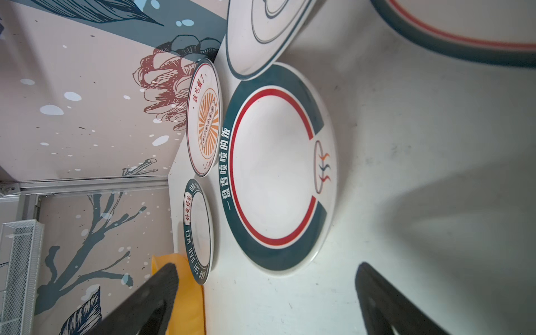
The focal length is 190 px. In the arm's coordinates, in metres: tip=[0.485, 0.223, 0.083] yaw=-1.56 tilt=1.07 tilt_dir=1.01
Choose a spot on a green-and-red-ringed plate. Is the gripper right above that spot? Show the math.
Green-and-red-ringed plate: at (275, 171)
Going straight down, the gripper lands at: (342, 244)
Offset right in the image ~ -0.065 m
Offset up in the image ~ 0.048 m
Image right, in the arm's axes = (cos(yaw), sin(yaw)) = (cos(-1.56), sin(-1.56)) = (0.011, -1.000)
Image up, in the arm's axes = (-sin(yaw), cos(yaw)) = (1.000, 0.011)
Move = offset right * image right + offset up * image up = -0.065 * (0.011, -1.000) + 0.048 * (1.000, 0.011) = (0.047, 0.066) m
Goal = tip + move = (0.485, 0.223) + (0.047, 0.066) = (0.532, 0.289) m
Length of the move = sqrt(0.047**2 + 0.066**2) = 0.081 m
Lined up (within 0.02 m)? 0.081 >= 0.02, so no
